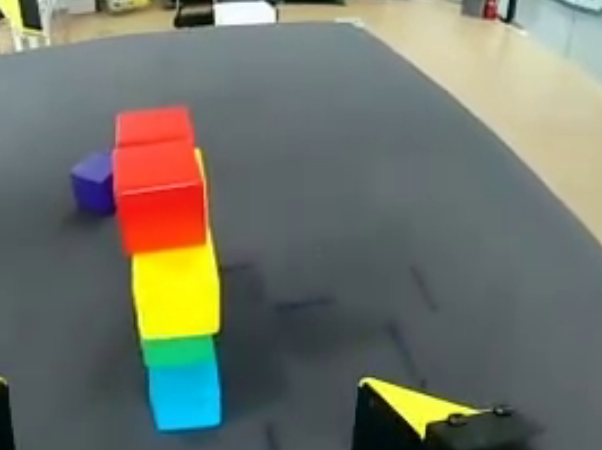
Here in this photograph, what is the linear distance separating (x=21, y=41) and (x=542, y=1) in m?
4.223

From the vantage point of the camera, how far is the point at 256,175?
372mm

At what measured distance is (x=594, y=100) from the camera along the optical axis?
2.747 meters

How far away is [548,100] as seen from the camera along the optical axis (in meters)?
2.579

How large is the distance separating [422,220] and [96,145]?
280 millimetres

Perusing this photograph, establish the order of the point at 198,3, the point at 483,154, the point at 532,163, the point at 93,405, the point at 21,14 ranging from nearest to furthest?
the point at 21,14, the point at 93,405, the point at 483,154, the point at 532,163, the point at 198,3

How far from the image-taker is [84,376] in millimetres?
218

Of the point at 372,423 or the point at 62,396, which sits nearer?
the point at 372,423

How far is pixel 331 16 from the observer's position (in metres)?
3.433

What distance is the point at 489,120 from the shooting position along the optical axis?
2.265 meters

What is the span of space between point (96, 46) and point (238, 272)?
1.559 ft

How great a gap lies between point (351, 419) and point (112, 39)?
61.1 cm

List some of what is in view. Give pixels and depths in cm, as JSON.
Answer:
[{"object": "tower", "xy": [166, 272], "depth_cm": 16.2}]

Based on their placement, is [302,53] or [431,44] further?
[431,44]

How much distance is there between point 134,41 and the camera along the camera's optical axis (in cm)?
60.5

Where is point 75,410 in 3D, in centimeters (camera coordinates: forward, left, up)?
(20.2, 10.6, -9.3)

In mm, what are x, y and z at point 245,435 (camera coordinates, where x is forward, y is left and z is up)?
(207, 22, -98)

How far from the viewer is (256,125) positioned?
43.4 centimetres
